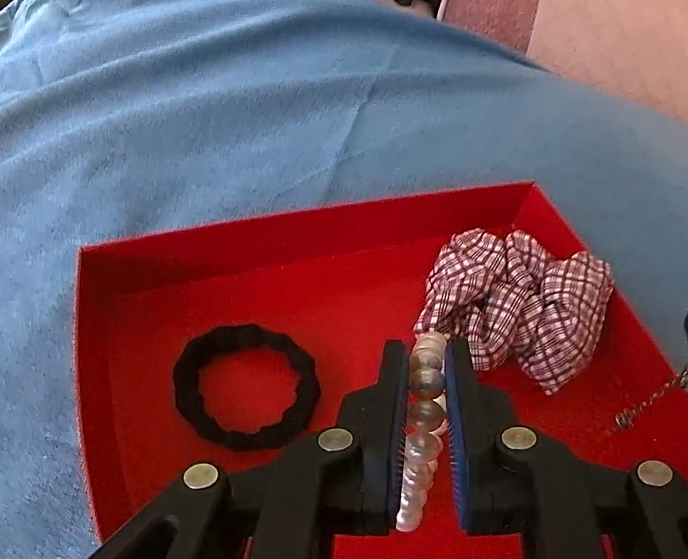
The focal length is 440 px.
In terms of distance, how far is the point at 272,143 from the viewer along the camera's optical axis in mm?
272

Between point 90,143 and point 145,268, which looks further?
point 90,143

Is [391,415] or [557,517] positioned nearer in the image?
[557,517]

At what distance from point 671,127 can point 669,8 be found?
0.533 ft

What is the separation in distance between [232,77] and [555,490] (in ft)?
1.071

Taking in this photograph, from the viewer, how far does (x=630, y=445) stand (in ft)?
0.556

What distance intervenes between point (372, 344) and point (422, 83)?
249 millimetres

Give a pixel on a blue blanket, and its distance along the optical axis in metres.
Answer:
(145,106), 0.259 metres

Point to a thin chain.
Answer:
(652, 402)

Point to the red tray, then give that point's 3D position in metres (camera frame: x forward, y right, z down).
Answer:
(302,220), at (0.196, -0.019, -0.026)

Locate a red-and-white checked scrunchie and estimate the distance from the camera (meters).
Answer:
(520, 305), 0.175 meters

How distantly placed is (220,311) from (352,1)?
0.346m

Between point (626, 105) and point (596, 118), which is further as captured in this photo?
point (626, 105)

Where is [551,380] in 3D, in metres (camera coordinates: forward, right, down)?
(0.175, 0.090, 0.047)

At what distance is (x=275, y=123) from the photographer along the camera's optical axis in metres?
0.283

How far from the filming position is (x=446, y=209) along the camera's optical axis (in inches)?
8.65

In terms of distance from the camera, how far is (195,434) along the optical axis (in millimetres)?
159

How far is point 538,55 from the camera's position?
17.14 inches

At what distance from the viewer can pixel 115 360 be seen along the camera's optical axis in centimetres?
17.1

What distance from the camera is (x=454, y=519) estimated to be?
0.149 meters

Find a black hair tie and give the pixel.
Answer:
[247,388]

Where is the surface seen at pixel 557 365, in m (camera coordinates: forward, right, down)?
(0.173, 0.091, 0.040)
